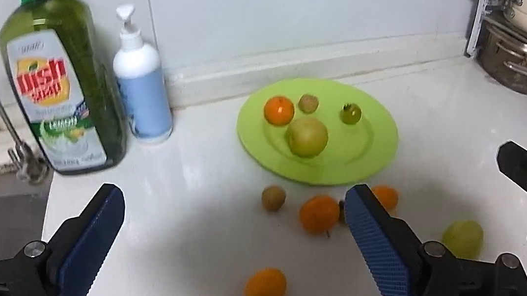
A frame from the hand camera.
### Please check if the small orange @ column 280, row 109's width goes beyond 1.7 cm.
Yep.

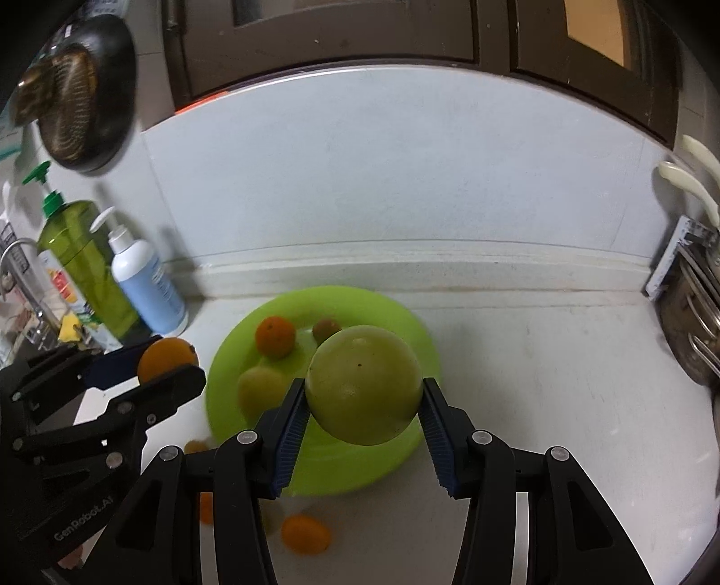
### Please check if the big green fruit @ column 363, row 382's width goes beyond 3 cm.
Yep.

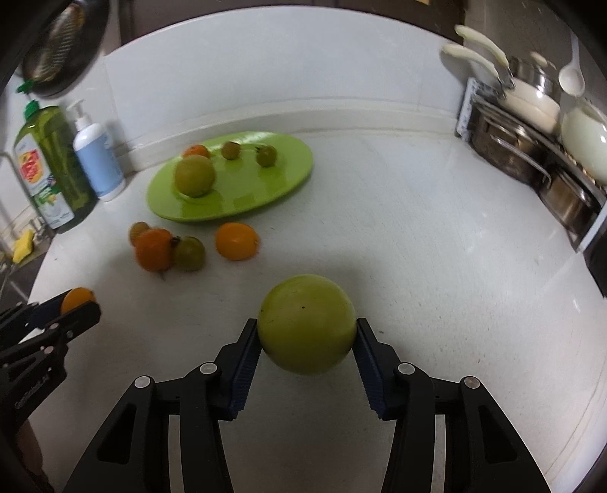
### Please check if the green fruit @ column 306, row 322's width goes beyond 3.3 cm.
Yep.

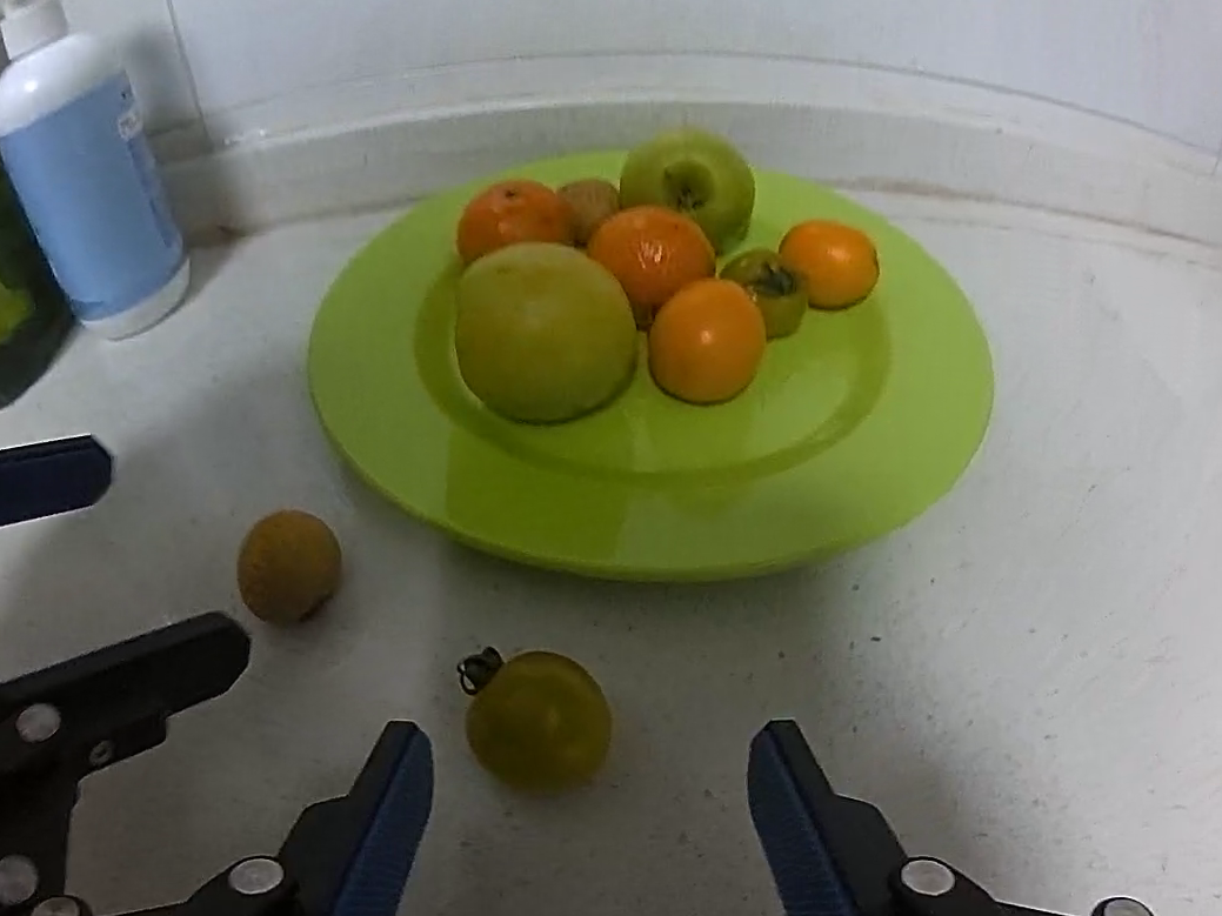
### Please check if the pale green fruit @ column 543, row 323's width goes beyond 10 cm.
Nope.

